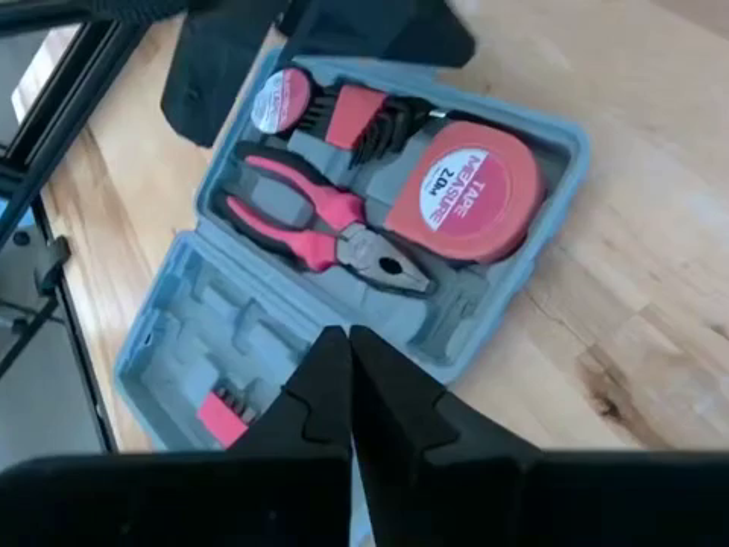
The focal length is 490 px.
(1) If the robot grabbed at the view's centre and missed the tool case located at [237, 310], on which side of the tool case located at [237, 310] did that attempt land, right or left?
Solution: right
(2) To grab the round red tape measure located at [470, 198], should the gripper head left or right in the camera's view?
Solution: right
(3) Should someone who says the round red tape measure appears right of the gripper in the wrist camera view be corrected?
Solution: no
